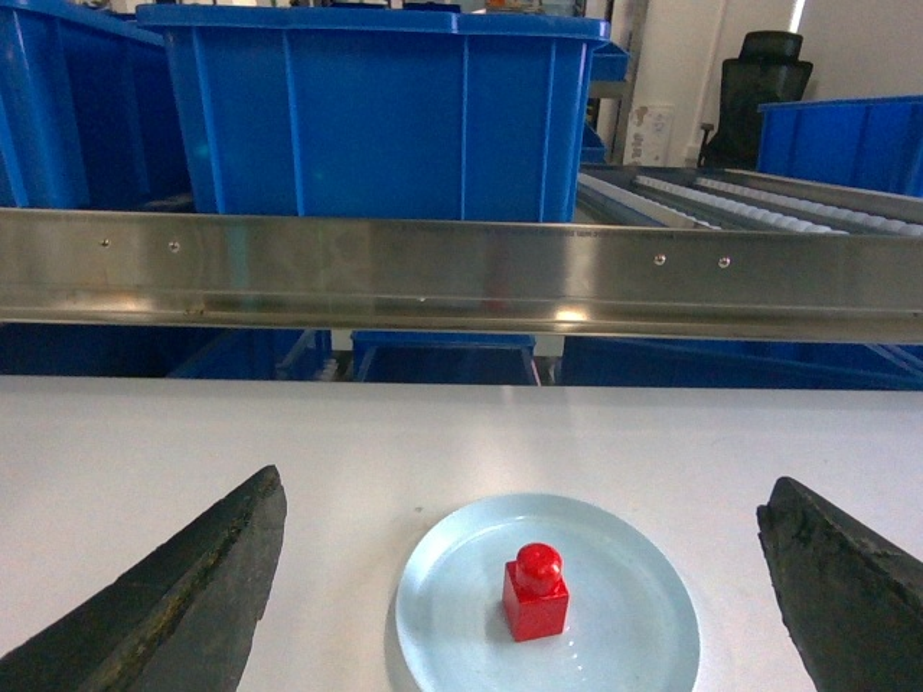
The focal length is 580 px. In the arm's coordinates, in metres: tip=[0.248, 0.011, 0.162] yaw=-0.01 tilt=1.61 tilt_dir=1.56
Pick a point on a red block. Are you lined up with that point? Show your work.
Red block: at (538, 596)
Going straight down, the gripper lands: below the picture
Offset right in the picture ~ 0.032 m
Offset up in the picture ~ 0.150 m
Picture right, in the arm's axes = (cos(yaw), sin(yaw)) = (cos(-0.01), sin(-0.01)) = (1.000, -0.010)
Picture up, in the arm's axes = (-sin(yaw), cos(yaw)) = (0.010, 1.000)
Move = offset right * picture right + offset up * picture up = 0.032 * (1.000, -0.010) + 0.150 * (0.010, 1.000) = (0.034, 0.150) m
New position = tip + move = (0.248, 0.011) + (0.034, 0.150) = (0.282, 0.161) m
Distance to move = sqrt(0.034**2 + 0.150**2) = 0.154 m
Lined up (within 0.02 m)? 0.154 >= 0.02, so no
